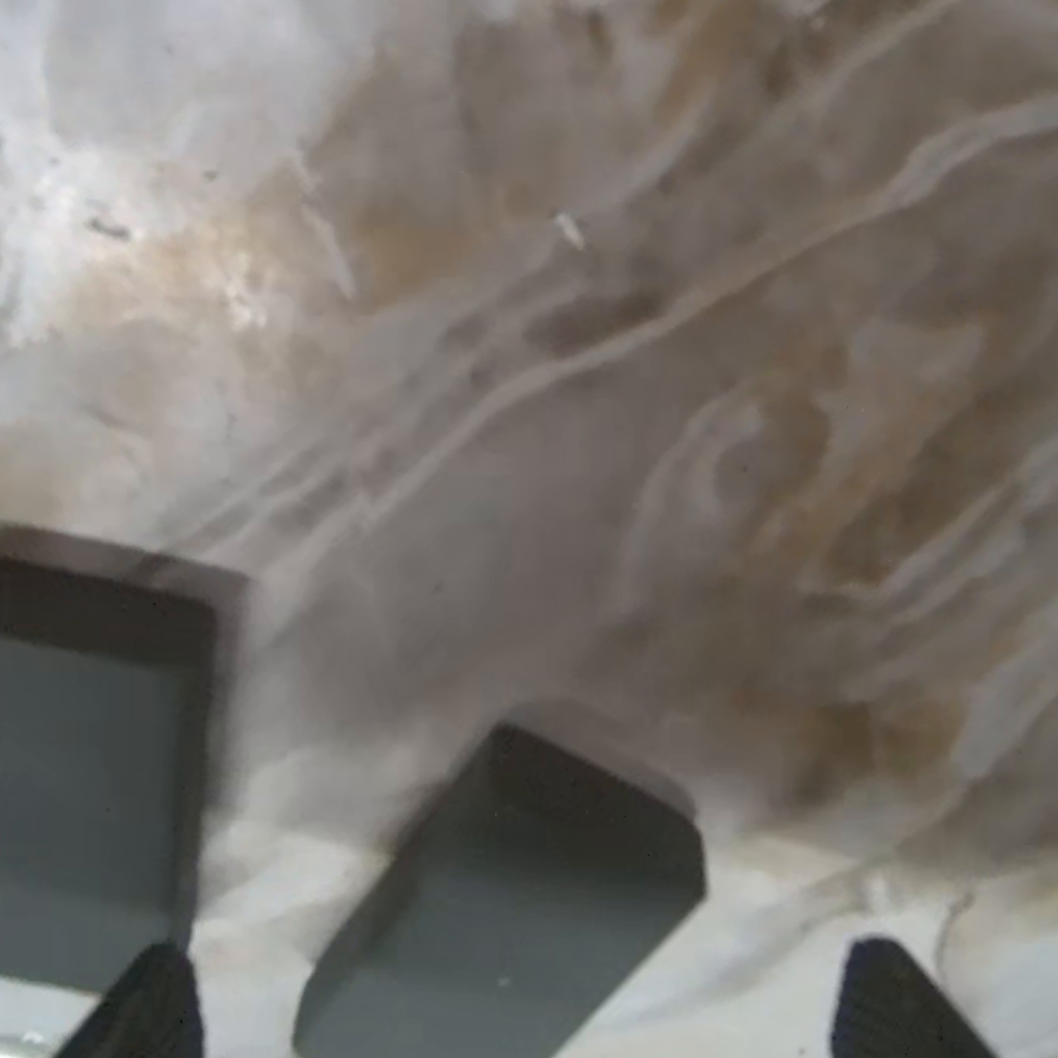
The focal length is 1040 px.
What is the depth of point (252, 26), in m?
0.077
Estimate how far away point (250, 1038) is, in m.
0.129
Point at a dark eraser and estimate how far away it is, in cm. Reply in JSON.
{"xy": [491, 930], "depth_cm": 10.4}
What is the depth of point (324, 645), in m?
0.101
